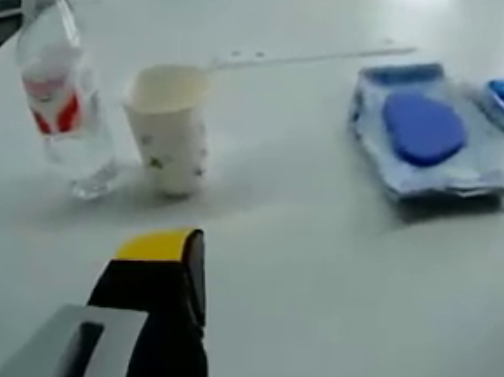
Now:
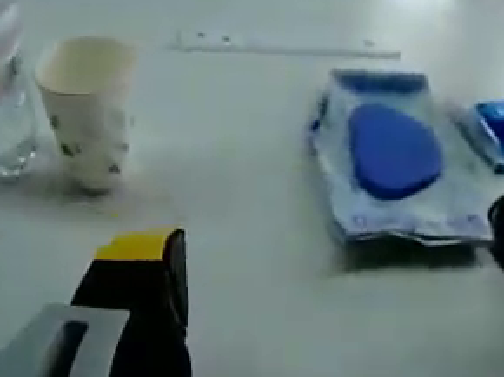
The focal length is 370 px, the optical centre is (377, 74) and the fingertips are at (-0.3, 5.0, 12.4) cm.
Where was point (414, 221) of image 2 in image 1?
[449, 180]
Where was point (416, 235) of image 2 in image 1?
[453, 189]
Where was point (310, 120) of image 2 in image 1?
[350, 113]
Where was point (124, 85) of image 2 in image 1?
[204, 101]
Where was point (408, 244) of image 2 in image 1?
[448, 196]
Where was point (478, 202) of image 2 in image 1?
[500, 160]
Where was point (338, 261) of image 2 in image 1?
[392, 217]
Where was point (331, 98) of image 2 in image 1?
[364, 92]
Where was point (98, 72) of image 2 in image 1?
[183, 91]
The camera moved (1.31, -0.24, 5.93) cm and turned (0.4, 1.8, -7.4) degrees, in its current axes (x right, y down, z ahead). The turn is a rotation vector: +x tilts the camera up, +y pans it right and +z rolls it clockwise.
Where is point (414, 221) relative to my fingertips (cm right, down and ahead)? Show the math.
Same point in image 1: (449, 180)
Lens distortion: too large to triangulate
Depth by eye ~ 21.2 cm
Right of the camera ~ 2.2 cm
Down from the camera ~ 9.0 cm
From the fingertips = (right, down, depth) - fingertips = (2.2, 9.0, 21.2) - (-0.3, 5.0, 12.4) = (2.5, 4.0, 8.8) cm
Is that point where the fingertips would close? no
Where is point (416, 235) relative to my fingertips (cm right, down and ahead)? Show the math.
Same point in image 1: (453, 189)
Lens distortion: too large to triangulate
Depth by eye ~ 20.0 cm
Right of the camera ~ 2.2 cm
Down from the camera ~ 9.4 cm
From the fingertips = (right, down, depth) - fingertips = (2.2, 9.4, 20.0) - (-0.3, 5.0, 12.4) = (2.5, 4.4, 7.6) cm
Is that point where the fingertips would close? no
